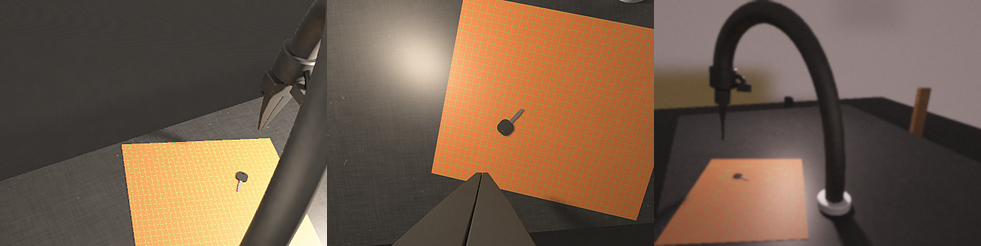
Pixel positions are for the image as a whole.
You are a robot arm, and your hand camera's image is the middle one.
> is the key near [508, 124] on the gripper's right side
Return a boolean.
true
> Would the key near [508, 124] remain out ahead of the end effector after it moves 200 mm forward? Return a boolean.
false
